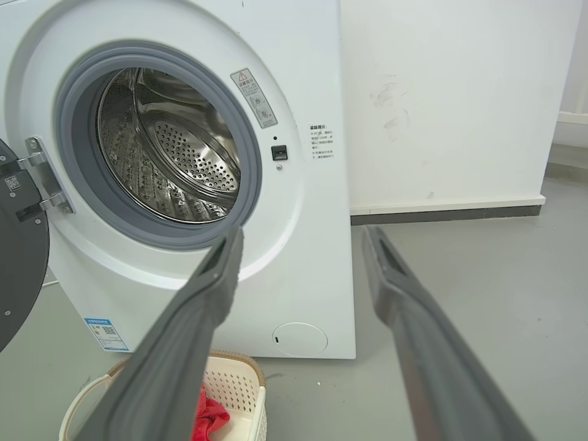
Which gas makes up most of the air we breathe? Nitrogen
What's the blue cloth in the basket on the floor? The cloth in the basket is red, not blue, and it's hard to tell exactly what item it is.
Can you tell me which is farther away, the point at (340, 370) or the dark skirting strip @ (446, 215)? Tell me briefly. The dark skirting strip @ (446, 215) is farther.
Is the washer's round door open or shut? The door is open, swung out to the left.
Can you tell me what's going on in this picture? A gripper's two grey fingers reach toward a white front-loading washing machine on a grey floor, with a pale basket holding something red in front of it.
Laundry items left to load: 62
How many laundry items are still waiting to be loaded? There are 62 items left to load.
